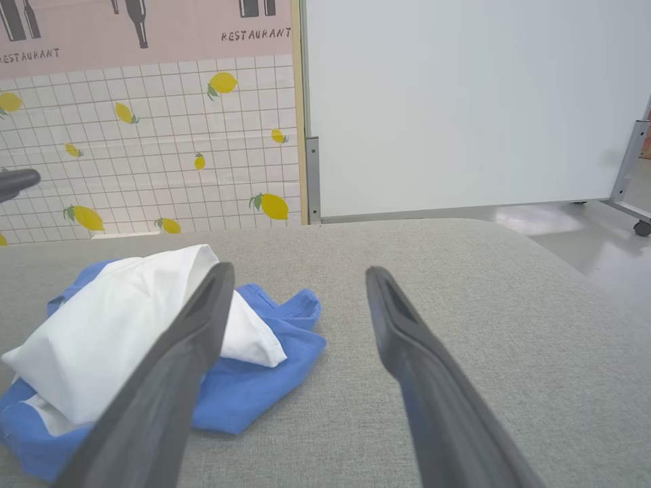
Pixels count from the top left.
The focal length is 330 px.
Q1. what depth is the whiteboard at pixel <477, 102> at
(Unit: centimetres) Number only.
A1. 112.8

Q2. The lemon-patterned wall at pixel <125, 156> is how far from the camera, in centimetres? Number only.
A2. 89.5

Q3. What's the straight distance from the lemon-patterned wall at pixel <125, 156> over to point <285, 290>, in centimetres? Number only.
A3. 80.7

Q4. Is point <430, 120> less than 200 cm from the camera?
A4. Yes.

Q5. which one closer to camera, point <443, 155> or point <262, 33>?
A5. point <262, 33>

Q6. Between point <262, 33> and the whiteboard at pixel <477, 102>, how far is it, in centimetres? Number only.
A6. 72.0

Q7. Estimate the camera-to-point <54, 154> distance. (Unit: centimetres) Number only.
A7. 86.6

